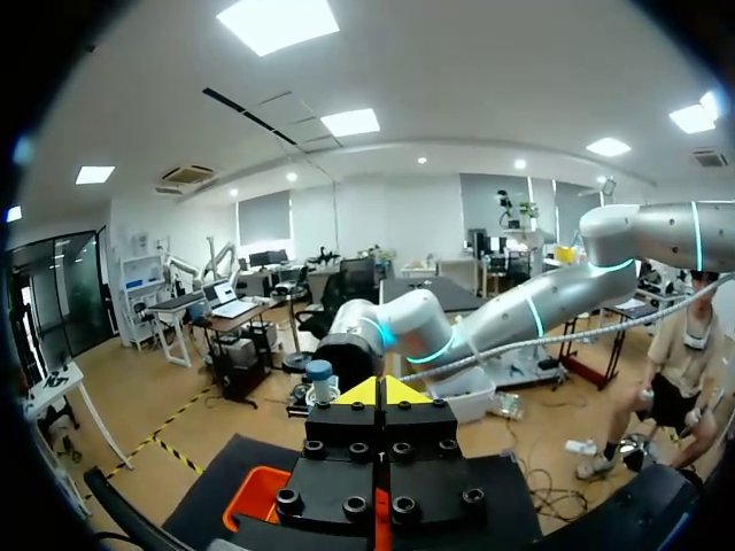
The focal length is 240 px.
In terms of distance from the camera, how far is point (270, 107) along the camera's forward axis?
1701 mm

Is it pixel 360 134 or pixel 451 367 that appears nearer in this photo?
pixel 451 367

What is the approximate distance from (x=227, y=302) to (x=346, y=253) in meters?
3.41

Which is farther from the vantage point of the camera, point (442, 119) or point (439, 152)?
point (439, 152)

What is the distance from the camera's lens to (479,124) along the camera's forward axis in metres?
2.36

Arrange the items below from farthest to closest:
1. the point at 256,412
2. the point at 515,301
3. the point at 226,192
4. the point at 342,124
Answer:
the point at 226,192 → the point at 342,124 → the point at 256,412 → the point at 515,301

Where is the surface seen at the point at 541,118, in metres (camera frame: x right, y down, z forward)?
(1.882, -1.959, 1.845)

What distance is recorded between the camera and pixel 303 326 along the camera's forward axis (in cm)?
215.1

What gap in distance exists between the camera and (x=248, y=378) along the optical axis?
2.05 metres

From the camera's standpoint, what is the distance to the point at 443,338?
39.2 cm

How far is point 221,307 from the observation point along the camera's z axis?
1740 mm

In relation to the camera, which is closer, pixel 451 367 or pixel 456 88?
pixel 451 367

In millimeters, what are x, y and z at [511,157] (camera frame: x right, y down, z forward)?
(2200, -2156, 3216)

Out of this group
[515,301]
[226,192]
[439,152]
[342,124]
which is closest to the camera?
[515,301]

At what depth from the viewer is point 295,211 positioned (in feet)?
16.54

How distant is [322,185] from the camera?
4.85 m

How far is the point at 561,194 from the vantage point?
418.1cm

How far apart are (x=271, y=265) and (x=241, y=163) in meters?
2.65

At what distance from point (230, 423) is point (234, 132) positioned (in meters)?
2.89

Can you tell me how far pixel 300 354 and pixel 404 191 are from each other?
3988mm

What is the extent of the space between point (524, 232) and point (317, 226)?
4281 millimetres

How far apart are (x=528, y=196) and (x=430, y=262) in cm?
323.1

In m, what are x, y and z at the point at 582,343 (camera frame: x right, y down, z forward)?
(2.430, 0.680, 2.105)
